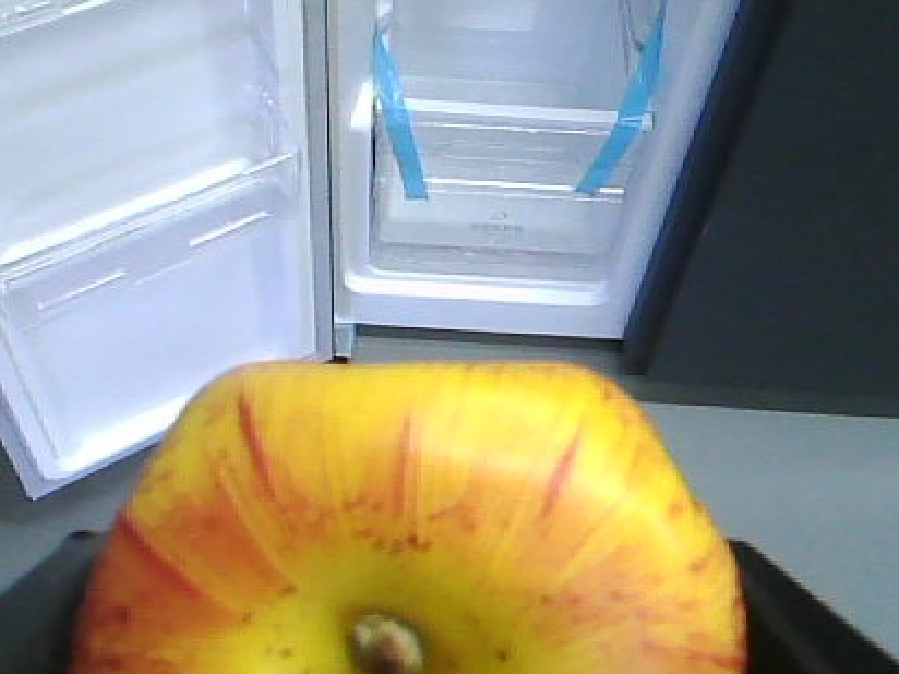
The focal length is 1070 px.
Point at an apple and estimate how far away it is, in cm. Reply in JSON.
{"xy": [406, 600], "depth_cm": 8.6}
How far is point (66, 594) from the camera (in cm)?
9.9
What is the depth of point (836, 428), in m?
1.329
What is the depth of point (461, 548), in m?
0.084
